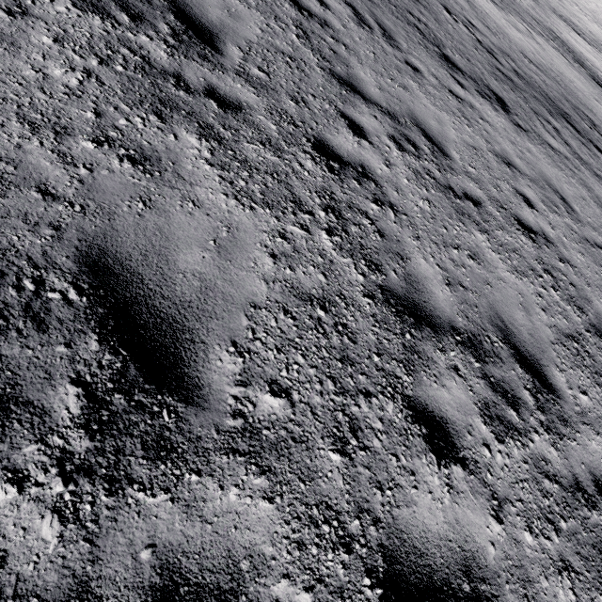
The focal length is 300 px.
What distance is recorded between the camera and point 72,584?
129 centimetres

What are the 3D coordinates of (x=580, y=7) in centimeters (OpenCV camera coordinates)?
(4692, -4913, 5047)

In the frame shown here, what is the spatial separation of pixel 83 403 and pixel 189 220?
1462mm

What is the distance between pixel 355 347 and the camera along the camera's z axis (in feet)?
8.39

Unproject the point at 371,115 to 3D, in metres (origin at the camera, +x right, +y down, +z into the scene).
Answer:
(1.12, -2.98, 4.82)

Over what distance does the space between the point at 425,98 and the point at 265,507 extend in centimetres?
763

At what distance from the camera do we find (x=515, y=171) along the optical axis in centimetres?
658

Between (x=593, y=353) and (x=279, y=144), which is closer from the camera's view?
(x=279, y=144)

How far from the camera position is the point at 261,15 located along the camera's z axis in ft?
15.4

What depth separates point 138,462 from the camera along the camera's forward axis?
158 centimetres

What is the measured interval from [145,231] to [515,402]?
387 centimetres

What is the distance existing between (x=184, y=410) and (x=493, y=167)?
7.13m

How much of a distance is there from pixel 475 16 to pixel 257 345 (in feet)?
65.1

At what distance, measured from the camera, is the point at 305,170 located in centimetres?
339

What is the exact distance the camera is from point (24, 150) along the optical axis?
2.07 metres

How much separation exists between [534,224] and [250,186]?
563 cm

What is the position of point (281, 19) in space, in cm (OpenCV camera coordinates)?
(-32, -466, 498)

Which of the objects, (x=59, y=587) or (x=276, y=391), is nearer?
(x=59, y=587)

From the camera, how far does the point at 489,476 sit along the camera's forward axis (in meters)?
2.57

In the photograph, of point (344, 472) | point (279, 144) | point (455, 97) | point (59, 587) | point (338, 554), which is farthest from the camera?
point (455, 97)

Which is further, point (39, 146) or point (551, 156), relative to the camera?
point (551, 156)

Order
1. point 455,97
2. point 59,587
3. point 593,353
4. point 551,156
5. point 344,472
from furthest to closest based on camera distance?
point 551,156 > point 455,97 > point 593,353 > point 344,472 > point 59,587

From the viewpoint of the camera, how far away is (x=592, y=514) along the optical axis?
114 inches
